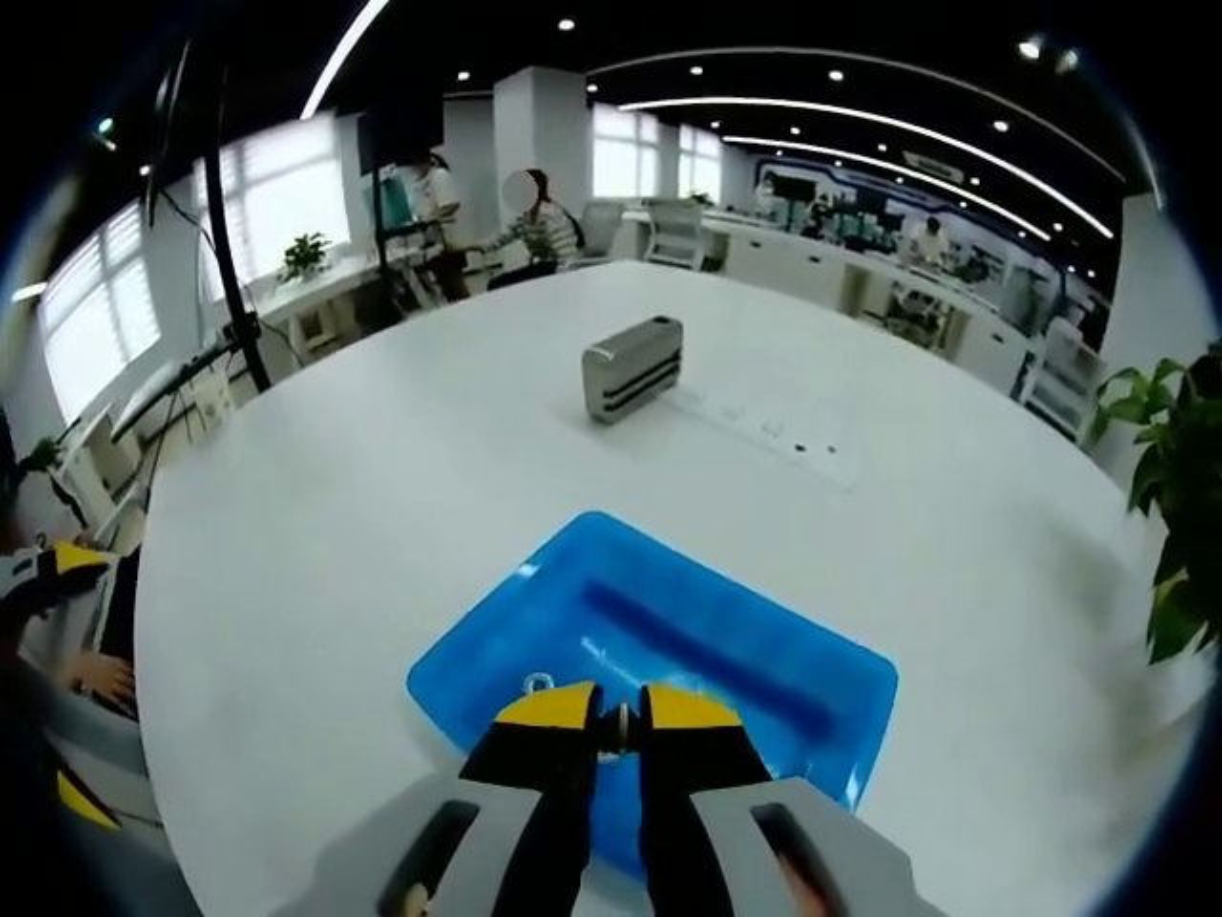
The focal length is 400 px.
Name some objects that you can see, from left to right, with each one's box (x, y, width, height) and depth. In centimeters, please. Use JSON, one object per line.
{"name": "blue plastic tray", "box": [407, 512, 490, 367], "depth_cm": 21.1}
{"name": "silver metal box", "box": [582, 315, 102, 109], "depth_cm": 31.9}
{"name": "white office chair", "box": [643, 201, 62, 70], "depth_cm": 235.3}
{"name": "white power strip", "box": [659, 384, 198, 107], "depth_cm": 34.2}

